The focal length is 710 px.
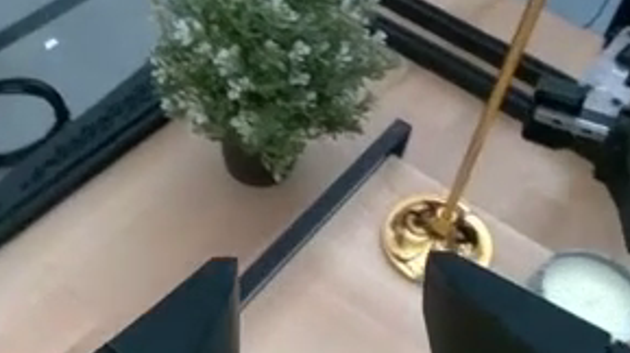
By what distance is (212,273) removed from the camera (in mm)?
98

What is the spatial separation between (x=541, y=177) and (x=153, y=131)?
1.217 ft

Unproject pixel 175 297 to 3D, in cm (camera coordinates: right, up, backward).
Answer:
(-1.8, -1.5, -8.9)

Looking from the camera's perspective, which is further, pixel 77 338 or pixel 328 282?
pixel 77 338

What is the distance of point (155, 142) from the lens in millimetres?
670

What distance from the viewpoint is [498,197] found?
2.166 ft

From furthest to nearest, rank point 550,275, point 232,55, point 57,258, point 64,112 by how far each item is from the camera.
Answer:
point 64,112 > point 57,258 > point 232,55 > point 550,275

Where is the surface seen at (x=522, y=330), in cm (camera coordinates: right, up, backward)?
(2.2, -1.7, -8.0)

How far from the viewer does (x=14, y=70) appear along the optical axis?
1.95 metres

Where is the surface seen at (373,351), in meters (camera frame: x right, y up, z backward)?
(0.032, -0.097, -0.399)

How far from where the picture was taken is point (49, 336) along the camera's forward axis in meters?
0.54

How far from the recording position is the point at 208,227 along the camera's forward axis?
0.62m

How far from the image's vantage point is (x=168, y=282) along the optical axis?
577 mm

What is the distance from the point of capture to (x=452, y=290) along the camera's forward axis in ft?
0.31

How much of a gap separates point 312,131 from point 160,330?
17.84 inches

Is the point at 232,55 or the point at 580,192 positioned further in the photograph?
the point at 580,192

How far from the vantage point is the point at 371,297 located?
1.377ft

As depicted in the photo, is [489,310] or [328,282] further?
[328,282]

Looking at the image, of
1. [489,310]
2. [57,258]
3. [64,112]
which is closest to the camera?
[489,310]

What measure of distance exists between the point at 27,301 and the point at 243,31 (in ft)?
0.91

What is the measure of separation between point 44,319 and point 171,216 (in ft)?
0.45

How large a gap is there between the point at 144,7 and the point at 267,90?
182.4 centimetres

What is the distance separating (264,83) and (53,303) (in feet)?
0.82
